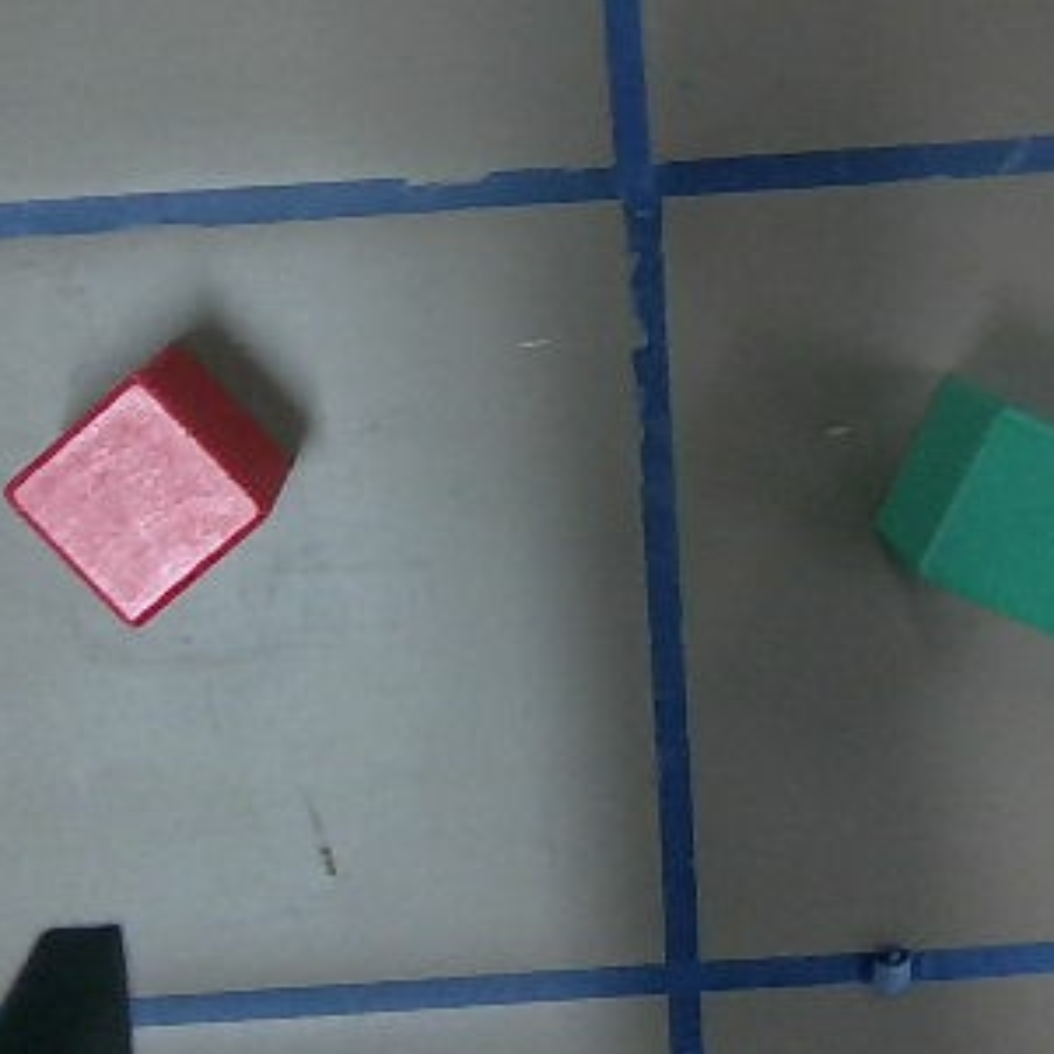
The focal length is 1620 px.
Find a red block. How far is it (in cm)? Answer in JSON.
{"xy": [169, 470], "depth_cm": 40.5}
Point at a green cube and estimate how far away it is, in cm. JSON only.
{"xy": [1024, 519], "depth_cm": 40.8}
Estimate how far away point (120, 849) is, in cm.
47.7
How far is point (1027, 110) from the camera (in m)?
0.44
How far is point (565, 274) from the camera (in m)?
0.45
